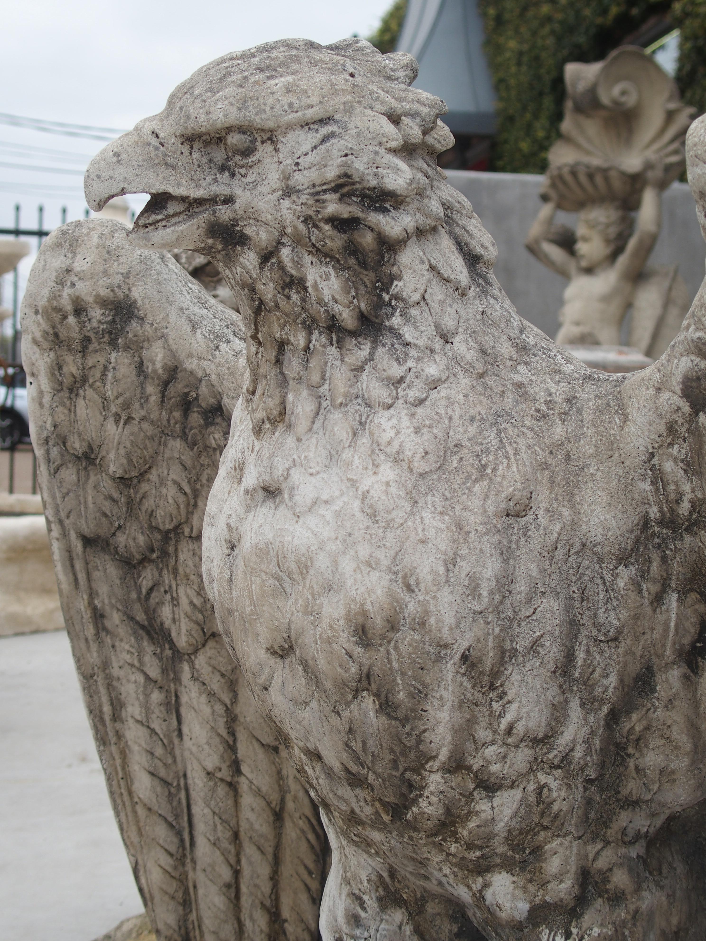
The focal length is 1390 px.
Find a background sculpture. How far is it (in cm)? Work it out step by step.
Pixel: (603, 197)
Edges: (612, 343), (617, 50)
Apparent span = √((617 − 612)² + (343 − 50)²) = 293 px
Physical span ≈ 75.0 cm
Depth = focal length × physical span / apparent span = 1390 × 75.0 / 293 = 355.8 cm
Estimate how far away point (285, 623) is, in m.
1.72
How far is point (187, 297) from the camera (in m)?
1.88
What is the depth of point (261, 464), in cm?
174.5
